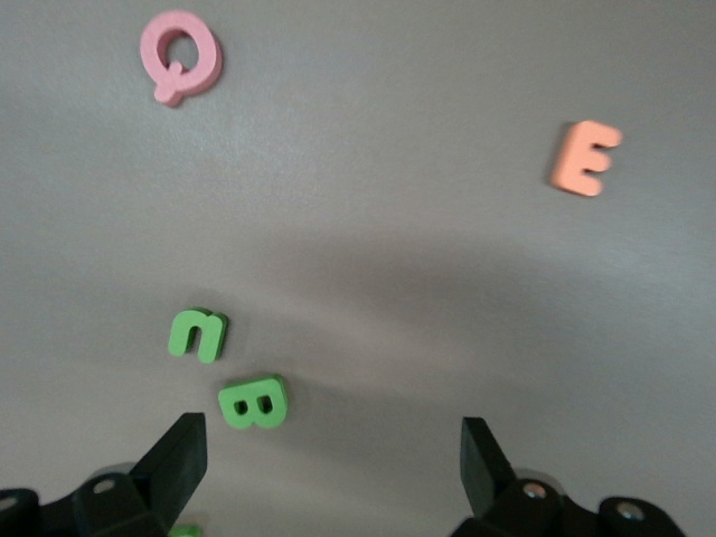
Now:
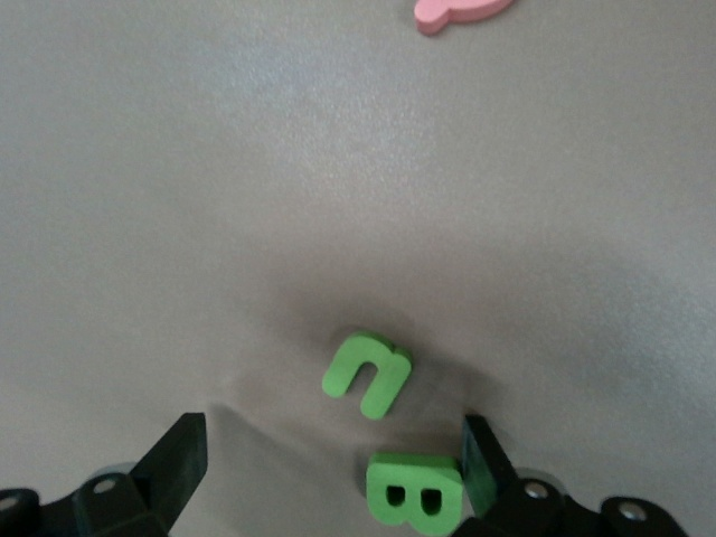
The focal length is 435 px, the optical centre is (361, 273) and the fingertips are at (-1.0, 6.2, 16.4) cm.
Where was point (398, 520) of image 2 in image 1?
[248, 423]
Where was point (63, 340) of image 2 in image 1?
out of view
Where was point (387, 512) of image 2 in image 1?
[239, 420]
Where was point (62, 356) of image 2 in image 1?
out of view
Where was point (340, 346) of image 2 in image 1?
[173, 321]
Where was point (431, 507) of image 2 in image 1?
[266, 408]
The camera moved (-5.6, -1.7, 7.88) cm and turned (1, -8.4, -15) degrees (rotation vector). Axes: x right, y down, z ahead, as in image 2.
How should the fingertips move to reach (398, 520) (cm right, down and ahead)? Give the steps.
In image 1: (248, 423)
Lens distortion: small
Corrected for the turn = (248, 423) rotated by (-1, 8.4, 15) degrees = (278, 401)
Disparity in x = 278 - 398 = -120 px
Pixels from centre = 278 - 361 = -83 px
Depth = (focal length * move right - pixels from centre * move ahead) / disparity = (435 * (-5.6) - (-83) * 7.88) / (-120) = (-2436 - (-654.04)) / (-120) = -1781.96 / (-120) = 14.8 cm
Right of the camera = (x - centre x) * depth / focal length = (398 - 361) * 14.8 / 435 = 1.3 cm
Down from the camera = (y - centre y) * depth / focal length = (520 - 273) * 14.8 / 435 = 8.4 cm
From the fingertips = (right, down, depth) - fingertips = (1.3, 8.4, 14.8) - (-1.0, 6.2, 16.4) = (2.3, 2.2, -1.6) cm
Is that point where the fingertips would close? no
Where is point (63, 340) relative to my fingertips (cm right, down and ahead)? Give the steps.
In image 1: out of view, so can't triangulate
Depth by eye: about 16.5 cm
Right of the camera: about -11.5 cm
Down from the camera: about 2.6 cm
From the fingertips = (right, down, depth) - fingertips = (-11.5, 2.6, 16.5) - (-1.0, 6.2, 16.4) = (-10.5, -3.6, 0.1) cm
Is that point where the fingertips would close? no
